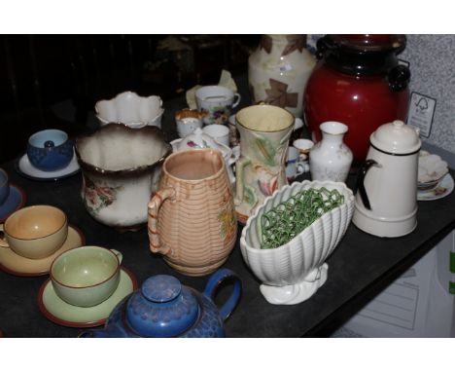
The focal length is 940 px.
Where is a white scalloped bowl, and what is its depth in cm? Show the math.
Pixel: (300, 251)
Opposite edges: (262, 294), (341, 182)
Apparent span = √((341 - 262)² + (294 - 182)²) = 137 px
Actual span ≈ 21.9 cm
Distance from the camera = focal length · actual span / apparent span = 940 · 21.9 / 137 = 150.3 cm
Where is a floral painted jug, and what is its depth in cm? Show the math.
Pixel: (261, 155)
Opposite edges: (245, 222), (270, 105)
Apparent span = √((270 - 245)² + (222 - 105)²) = 120 px
Actual span ≈ 21.0 cm
Distance from the camera = focal length · actual span / apparent span = 940 · 21.0 / 120 = 164.5 cm
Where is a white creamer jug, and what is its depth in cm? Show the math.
Pixel: (389, 182)
Opposite edges: (381, 236), (398, 120)
Apparent span = √((398 - 381)² + (236 - 120)²) = 117 px
Actual span ≈ 20.4 cm
Distance from the camera = focal length · actual span / apparent span = 940 · 20.4 / 117 = 163.9 cm
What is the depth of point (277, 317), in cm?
151.3
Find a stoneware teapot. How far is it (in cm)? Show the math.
Pixel: (171, 310)
Opposite edges: (80, 335), (239, 296)
Apparent span = √((239 - 80)² + (335 - 296)²) = 164 px
Actual span ≈ 23.5 cm
Distance from the camera = focal length · actual span / apparent span = 940 · 23.5 / 164 = 134.7 cm
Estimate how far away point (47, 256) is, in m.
1.610
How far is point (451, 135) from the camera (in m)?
1.908
